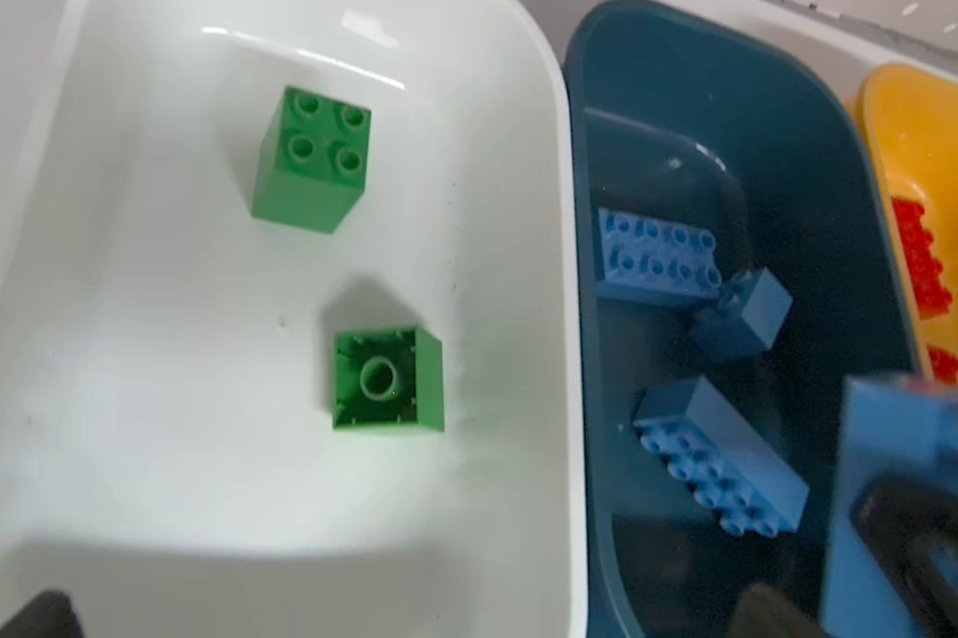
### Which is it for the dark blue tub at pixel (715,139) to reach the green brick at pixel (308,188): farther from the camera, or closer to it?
closer

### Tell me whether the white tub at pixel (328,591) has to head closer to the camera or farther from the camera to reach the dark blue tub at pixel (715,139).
farther

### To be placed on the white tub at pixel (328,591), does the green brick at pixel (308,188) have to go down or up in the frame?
down

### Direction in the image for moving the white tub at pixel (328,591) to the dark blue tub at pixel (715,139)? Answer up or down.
up

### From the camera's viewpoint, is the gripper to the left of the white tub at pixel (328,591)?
no

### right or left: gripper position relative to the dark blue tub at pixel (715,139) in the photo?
left

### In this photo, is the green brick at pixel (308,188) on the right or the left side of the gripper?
left

